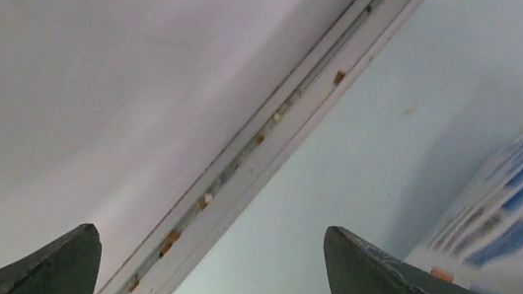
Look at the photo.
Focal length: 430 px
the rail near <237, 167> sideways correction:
0.02 meters to the right
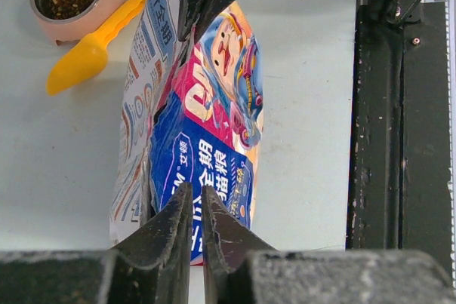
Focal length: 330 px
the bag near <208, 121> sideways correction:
0.01 meters to the right
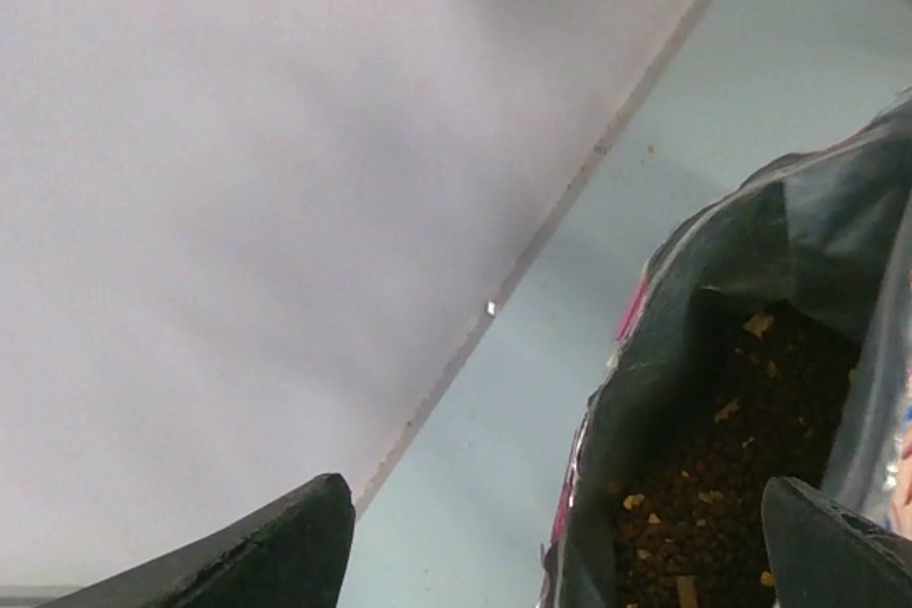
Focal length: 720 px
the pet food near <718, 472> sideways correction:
0.09 meters to the right
